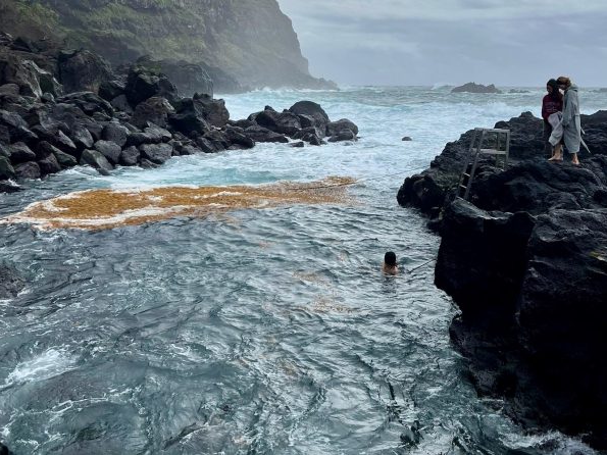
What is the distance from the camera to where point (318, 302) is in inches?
391

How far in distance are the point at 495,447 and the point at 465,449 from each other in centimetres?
33

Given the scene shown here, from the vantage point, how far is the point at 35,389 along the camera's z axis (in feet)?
22.9

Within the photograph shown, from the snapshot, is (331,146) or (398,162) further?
(331,146)

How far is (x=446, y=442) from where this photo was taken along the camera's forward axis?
6.17 metres

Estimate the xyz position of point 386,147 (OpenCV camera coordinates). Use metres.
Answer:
(4.71, -4.57, 30.94)

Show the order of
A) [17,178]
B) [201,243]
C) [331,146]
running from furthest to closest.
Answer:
[331,146], [17,178], [201,243]

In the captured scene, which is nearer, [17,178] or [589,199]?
[589,199]

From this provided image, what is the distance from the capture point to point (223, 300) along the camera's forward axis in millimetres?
9940

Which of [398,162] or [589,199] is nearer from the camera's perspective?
[589,199]

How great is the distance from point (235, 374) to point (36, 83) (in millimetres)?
28187

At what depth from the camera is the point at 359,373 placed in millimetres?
7624

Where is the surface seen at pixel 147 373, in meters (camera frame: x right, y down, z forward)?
(-2.13, 2.00, 7.44)

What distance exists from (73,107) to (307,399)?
22541mm

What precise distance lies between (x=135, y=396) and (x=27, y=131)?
16904 mm

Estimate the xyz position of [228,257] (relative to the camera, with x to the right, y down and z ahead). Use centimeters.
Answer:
(-170, 68, 1225)

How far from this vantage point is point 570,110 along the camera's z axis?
11961 mm

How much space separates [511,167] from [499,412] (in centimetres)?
659

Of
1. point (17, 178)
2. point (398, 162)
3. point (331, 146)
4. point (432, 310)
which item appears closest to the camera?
point (432, 310)

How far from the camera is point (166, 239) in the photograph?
13.4 meters

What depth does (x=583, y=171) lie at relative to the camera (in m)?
10.9

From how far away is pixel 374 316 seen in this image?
371 inches

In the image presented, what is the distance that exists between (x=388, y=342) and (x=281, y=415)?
101 inches
